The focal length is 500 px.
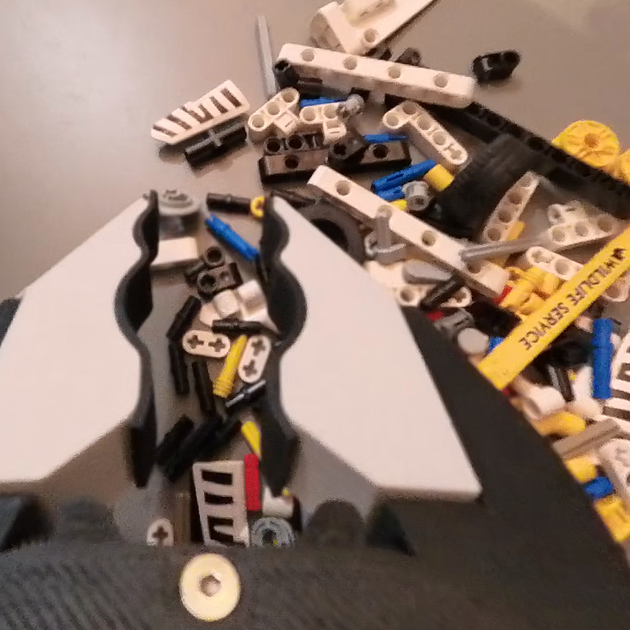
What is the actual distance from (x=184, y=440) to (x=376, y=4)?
0.598ft

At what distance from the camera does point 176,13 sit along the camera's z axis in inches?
7.35

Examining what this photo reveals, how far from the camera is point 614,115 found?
206 millimetres

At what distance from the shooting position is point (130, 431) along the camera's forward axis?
0.07 meters

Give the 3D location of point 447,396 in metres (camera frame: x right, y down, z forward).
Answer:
(0.018, 0.011, 0.083)

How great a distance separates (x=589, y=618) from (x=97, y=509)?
0.05m

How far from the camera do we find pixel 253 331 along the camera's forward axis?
161mm

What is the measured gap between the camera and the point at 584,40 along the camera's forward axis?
0.697 feet

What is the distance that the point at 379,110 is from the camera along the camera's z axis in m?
0.19

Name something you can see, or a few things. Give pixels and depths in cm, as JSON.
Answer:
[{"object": "grey table", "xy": [6, 101], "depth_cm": 16.6}]

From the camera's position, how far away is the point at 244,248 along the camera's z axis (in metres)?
0.17

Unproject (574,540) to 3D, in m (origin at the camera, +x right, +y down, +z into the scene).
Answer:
(0.028, 0.025, 0.070)

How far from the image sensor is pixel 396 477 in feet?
0.23
